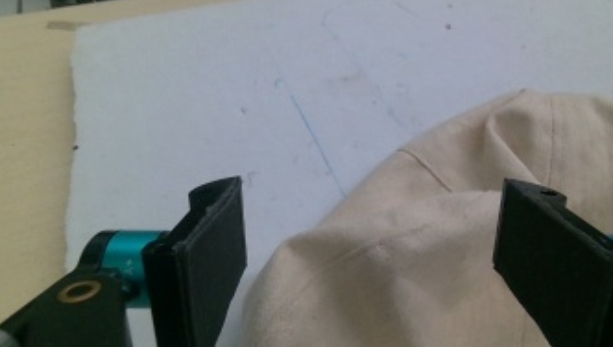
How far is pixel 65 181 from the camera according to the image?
23.7 centimetres

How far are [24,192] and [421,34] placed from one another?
0.283 m

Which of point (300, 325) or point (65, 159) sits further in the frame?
point (65, 159)

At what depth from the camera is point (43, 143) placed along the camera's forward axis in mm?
258

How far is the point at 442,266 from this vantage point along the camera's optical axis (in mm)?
138

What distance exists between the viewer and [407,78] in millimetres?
269

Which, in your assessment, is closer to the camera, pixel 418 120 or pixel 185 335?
pixel 185 335

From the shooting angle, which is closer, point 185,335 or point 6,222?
point 185,335

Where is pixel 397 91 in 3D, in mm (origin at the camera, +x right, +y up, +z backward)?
(60, 54, -261)

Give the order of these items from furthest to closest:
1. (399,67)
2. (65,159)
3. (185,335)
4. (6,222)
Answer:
(399,67), (65,159), (6,222), (185,335)

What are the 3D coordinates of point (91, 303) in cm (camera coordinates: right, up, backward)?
(-3.2, -2.0, -6.2)

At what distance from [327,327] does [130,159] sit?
0.153 m

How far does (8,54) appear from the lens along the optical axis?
0.318 metres

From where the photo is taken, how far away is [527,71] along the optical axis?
0.905 ft

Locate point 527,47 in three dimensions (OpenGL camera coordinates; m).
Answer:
(0.168, 0.096, -0.295)

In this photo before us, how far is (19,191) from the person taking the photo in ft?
0.767

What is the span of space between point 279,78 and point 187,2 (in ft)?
0.510

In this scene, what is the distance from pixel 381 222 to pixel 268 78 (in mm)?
164

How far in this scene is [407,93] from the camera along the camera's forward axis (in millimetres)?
260

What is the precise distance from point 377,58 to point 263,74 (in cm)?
8.2

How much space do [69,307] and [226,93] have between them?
211mm

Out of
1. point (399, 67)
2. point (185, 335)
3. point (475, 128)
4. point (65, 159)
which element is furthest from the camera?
point (399, 67)

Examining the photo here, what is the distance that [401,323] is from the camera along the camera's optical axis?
0.128 meters
